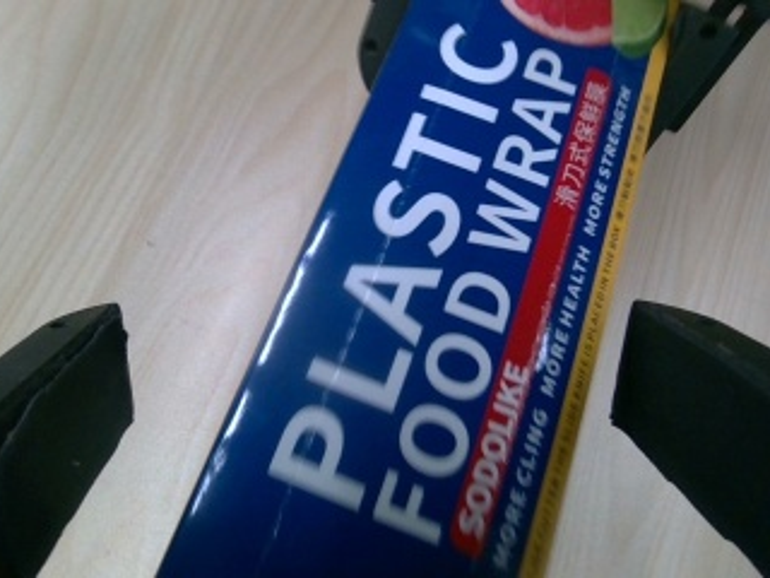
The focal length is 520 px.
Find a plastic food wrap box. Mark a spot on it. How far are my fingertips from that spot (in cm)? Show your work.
Where the fingertips would meet: pixel (364, 324), depth ≈ 11.4 cm
Plastic food wrap box: pixel (386, 470), depth ≈ 7.8 cm
Ahead = object depth - fingertip depth = 7.8 - 11.4 = -3.6 cm
Right of the fingertips ≈ 0.0 cm
Down from the fingertips ≈ 2.0 cm
Straight-line distance = sqrt(ahead^2 + right^2 + down^2) = sqrt((-3.6)^2 + 0.0^2 + 2.0^2) = 4.1 cm
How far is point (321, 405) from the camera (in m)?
0.08
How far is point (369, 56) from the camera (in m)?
0.13
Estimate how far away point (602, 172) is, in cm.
9.3
